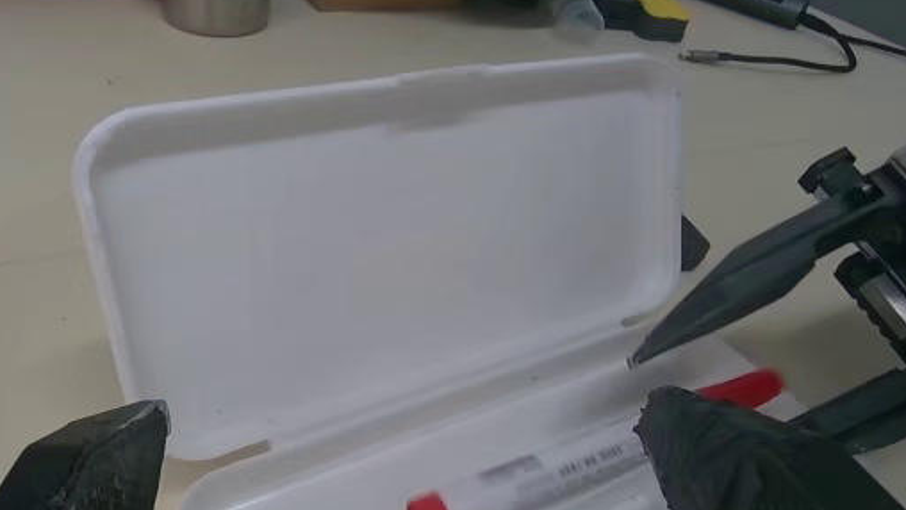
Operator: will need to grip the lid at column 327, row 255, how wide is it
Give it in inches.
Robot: Around 3.9 in across.
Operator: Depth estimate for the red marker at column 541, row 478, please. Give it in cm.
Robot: Around 22.2 cm.
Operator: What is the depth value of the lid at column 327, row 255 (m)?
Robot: Looks like 0.201 m.
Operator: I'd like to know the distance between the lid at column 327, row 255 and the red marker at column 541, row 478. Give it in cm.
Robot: I get 9.7 cm.
